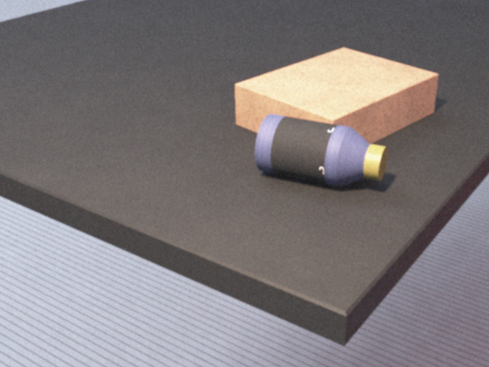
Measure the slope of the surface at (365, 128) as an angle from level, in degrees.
90 deg
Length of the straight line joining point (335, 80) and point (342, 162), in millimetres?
164 mm
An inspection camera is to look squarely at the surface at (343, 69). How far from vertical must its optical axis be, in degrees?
0 deg
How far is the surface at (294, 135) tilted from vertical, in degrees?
51 deg
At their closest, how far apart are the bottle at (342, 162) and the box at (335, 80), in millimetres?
5 mm
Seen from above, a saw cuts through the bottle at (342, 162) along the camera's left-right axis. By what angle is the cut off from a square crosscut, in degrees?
64 deg
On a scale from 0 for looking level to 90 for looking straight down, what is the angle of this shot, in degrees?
29 deg
